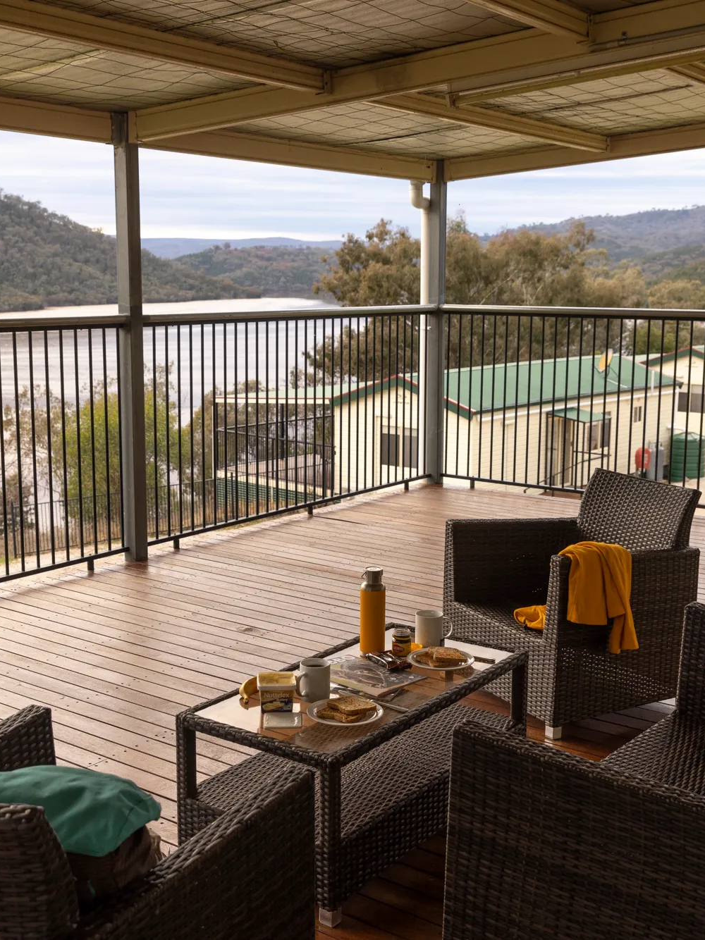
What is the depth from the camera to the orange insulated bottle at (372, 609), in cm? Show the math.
Edges: (372, 566), (371, 652)
Actual span parallel to the image plane ≈ 24.6 cm
Apparent span = √((372 − 371)² + (652 − 566)²) = 86 px
Focal length ≈ 1020 px
Distance = focal length × actual span / apparent span = 1020 × 24.6 / 86 = 291.8 cm
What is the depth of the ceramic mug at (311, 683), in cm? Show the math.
Edges: (313, 657), (313, 702)
Actual span parallel to the image plane ≈ 11.1 cm
Apparent span = 702 − 657 = 45 px
Distance = focal length × actual span / apparent span = 1020 × 11.1 / 45 = 251.6 cm
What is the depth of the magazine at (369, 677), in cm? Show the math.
Edges: (324, 658), (410, 684)
Actual span parallel to the image plane ≈ 23.9 cm
Apparent span = √((410 − 324)² + (684 − 658)²) = 90 px
Distance = focal length × actual span / apparent span = 1020 × 23.9 / 90 = 270.9 cm
